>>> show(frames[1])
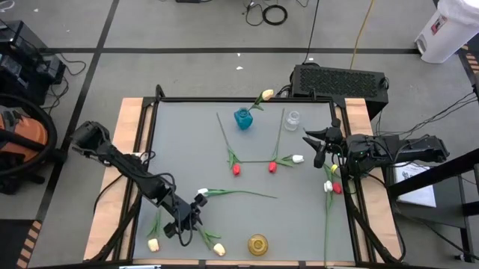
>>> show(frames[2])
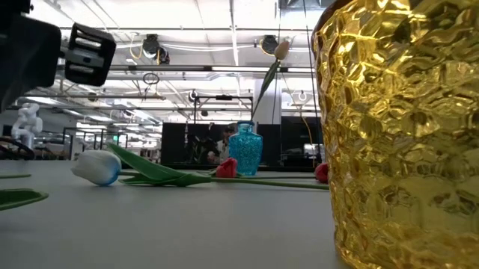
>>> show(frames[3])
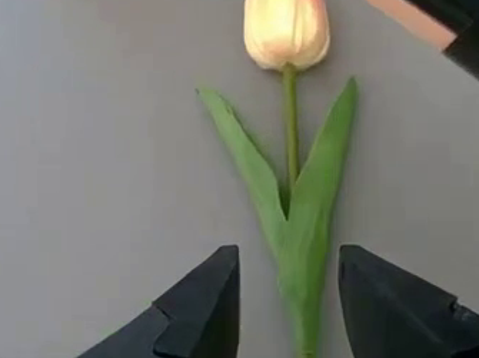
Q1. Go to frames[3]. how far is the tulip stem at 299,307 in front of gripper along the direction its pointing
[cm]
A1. Approximately 3.5 centimetres

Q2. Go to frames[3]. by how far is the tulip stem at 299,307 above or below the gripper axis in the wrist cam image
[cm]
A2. Down by 3.2 centimetres

